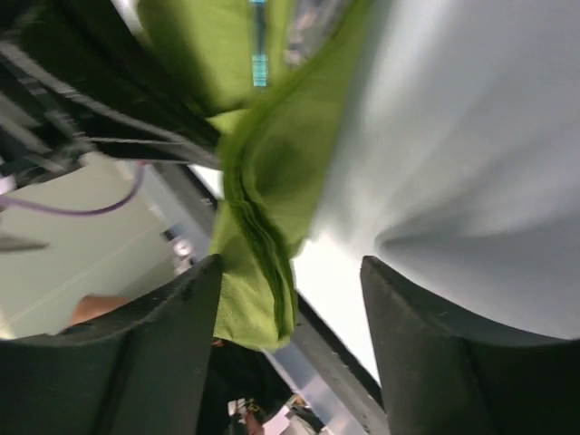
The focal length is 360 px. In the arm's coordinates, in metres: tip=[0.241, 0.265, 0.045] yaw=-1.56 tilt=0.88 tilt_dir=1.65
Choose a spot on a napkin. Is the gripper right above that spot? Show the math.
Napkin: pixel (258, 236)
Spot straight below the gripper: (291, 259)
Error right in the picture ≈ -0.006 m
Error up in the picture ≈ 0.022 m
Picture right, in the arm's axes = (cos(yaw), sin(yaw)) = (cos(-1.56), sin(-1.56)) = (0.011, -1.000)
Picture up, in the arm's axes = (-sin(yaw), cos(yaw)) = (1.000, 0.011)
Move = error right × picture right + error up × picture up = -0.006 × (0.011, -1.000) + 0.022 × (1.000, 0.011) = (0.022, 0.006) m
Target = tip + move = (0.241, 0.265) + (0.022, 0.006) = (0.263, 0.271) m
Distance to move = √(0.022² + 0.006²) = 0.023 m
Lined up (within 0.02 m)? 0.023 ≥ 0.02, so no
